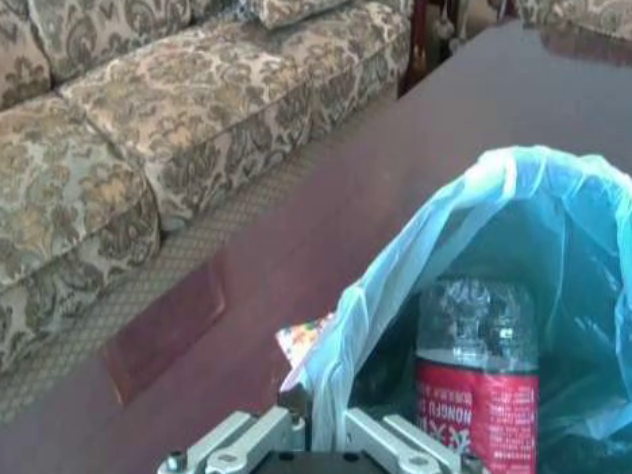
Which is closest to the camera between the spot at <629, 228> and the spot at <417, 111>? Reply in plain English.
The spot at <629, 228> is closer to the camera.
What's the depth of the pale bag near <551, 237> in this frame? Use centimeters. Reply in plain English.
25.4 cm.
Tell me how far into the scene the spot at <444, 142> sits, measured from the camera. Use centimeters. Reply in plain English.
Somewhere near 94.9 cm.
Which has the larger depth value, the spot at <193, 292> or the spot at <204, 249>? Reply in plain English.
The spot at <204, 249>, I'd say.
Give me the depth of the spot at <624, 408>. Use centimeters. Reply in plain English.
That's 25.9 cm.
